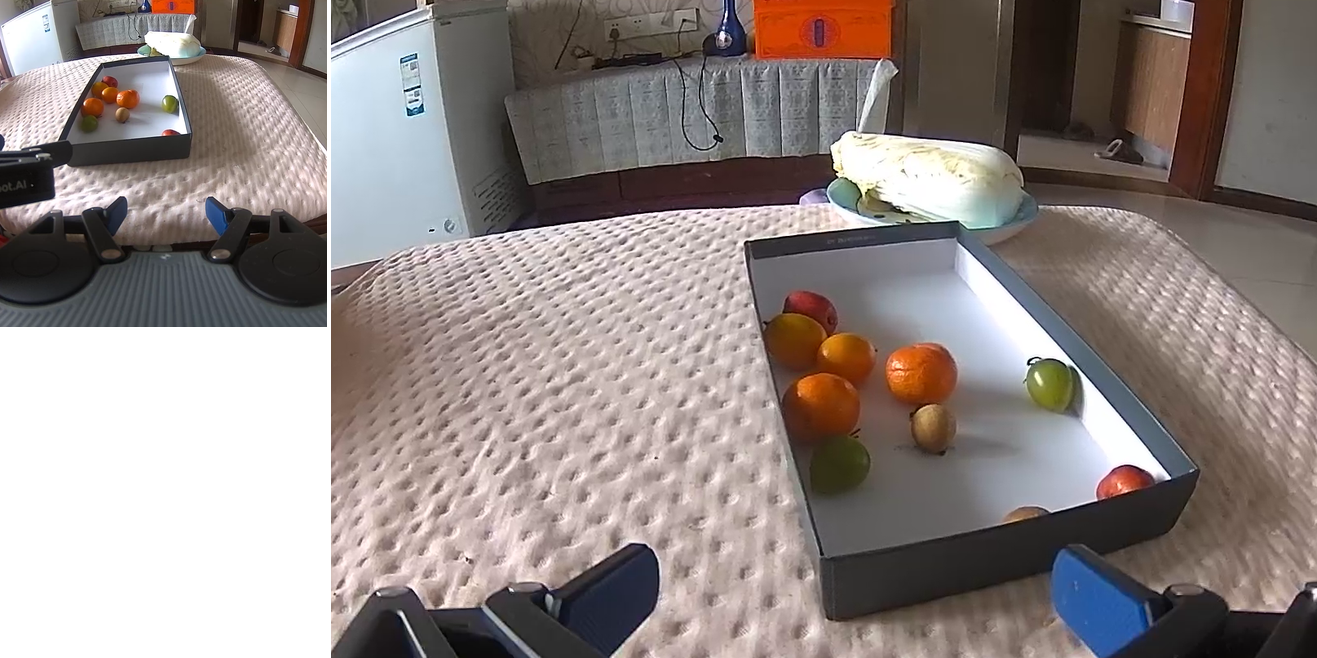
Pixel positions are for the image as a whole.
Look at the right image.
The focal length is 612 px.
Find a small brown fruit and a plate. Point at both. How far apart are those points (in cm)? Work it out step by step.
Small brown fruit: pixel (931, 427), depth ≈ 30.8 cm
Plate: pixel (1015, 224), depth ≈ 51.9 cm
Gap in the image plane ≈ 20.4 cm
Depth gap = 51.9 - 30.8 = 21.1 cm
Total distance = sqrt(gap in the image plane^2 + depth gap^2) = sqrt(20.4^2 + 21.1^2) = 29.3 cm
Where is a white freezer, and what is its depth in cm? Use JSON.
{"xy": [369, 142], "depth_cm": 131.5}
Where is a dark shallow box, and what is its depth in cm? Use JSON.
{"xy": [1121, 395], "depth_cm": 30.2}
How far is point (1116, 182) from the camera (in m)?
2.46
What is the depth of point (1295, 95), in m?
2.00
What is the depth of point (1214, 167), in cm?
225.6
